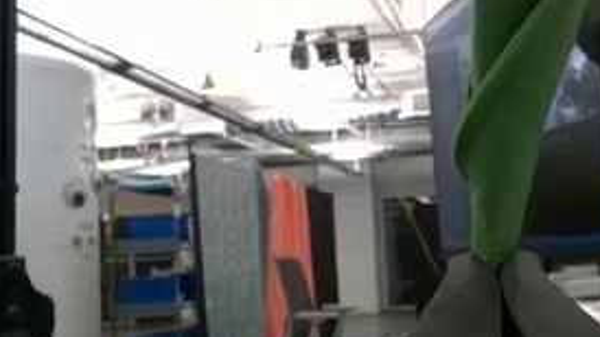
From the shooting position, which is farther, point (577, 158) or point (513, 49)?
point (577, 158)

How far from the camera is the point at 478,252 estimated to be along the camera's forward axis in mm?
103

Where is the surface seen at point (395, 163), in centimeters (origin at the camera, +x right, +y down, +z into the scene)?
(68.5, -3.8, 498.8)

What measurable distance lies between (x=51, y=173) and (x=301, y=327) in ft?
5.33

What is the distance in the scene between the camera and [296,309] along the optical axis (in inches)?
147.25

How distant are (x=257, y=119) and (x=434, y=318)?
5.00 m

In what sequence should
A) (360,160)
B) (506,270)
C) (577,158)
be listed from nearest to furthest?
(506,270) → (577,158) → (360,160)

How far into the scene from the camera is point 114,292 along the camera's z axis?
5.16m

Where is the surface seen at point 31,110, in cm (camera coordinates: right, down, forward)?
(-136.8, -30.2, 397.6)

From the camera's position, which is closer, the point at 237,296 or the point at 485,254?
the point at 485,254

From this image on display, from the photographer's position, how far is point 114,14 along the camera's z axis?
4233mm

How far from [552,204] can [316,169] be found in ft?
13.90

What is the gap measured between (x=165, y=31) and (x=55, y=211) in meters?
1.25

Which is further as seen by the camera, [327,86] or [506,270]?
[327,86]

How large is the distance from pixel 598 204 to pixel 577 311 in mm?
705

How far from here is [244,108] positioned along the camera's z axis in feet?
16.62

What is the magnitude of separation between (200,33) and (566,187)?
4179 millimetres

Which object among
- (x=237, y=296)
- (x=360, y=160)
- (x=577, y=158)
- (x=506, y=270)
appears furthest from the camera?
(x=360, y=160)

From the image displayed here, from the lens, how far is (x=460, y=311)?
0.266 ft

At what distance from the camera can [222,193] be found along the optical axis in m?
3.72

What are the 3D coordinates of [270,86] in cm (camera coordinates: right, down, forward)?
(-18.4, -56.9, 503.4)

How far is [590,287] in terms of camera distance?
105.2 cm

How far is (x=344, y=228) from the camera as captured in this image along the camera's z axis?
194.48 inches
